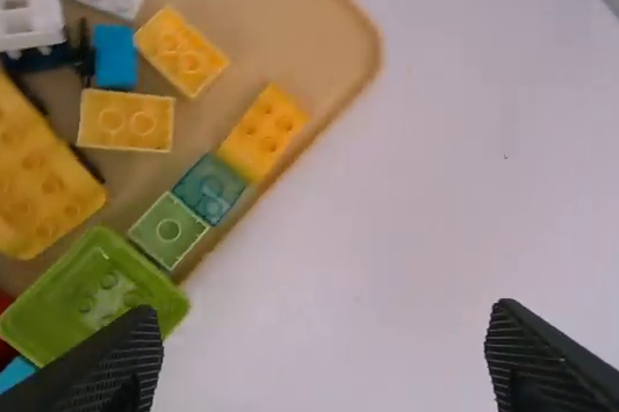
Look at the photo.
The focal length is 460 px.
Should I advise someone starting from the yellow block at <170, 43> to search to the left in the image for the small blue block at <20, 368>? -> yes
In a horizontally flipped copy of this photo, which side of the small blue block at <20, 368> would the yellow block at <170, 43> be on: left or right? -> left
